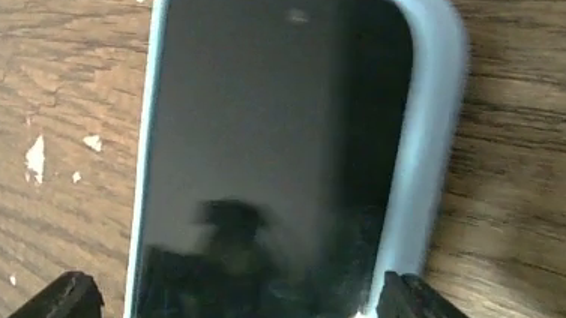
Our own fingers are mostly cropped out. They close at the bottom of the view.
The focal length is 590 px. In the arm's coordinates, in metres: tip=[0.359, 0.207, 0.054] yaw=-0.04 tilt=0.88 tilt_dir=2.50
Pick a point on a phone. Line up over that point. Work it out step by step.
Phone: pixel (304, 83)
Going straight down, the gripper lands at: (324, 280)
Error right in the picture ≈ -0.005 m
Error up in the picture ≈ 0.038 m
Picture right, in the arm's axes = (cos(yaw), sin(yaw)) = (cos(-0.04), sin(-0.04)) = (0.999, -0.040)
Picture up, in the arm's axes = (-sin(yaw), cos(yaw)) = (0.040, 0.999)
Move = error right * picture right + error up * picture up = -0.005 * (0.999, -0.040) + 0.038 * (0.040, 0.999) = (-0.003, 0.038) m
Target = tip + move = (0.359, 0.207) + (-0.003, 0.038) = (0.356, 0.245) m
Length of the move = sqrt((-0.003)^2 + 0.038^2) = 0.038 m
Lined up to begin with (within 0.02 m)? 0.038 >= 0.02, so no
